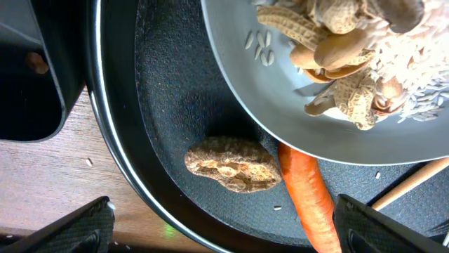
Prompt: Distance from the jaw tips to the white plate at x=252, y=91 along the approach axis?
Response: 3.6 centimetres more.

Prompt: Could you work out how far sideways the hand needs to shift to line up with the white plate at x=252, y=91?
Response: Looks like 1.4 centimetres to the right.

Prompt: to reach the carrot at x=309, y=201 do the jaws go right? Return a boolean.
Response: true

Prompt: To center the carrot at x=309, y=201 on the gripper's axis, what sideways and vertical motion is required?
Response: Move 5.3 centimetres to the right and 3.1 centimetres down.

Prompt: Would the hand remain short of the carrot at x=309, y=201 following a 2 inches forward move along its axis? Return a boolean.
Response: false

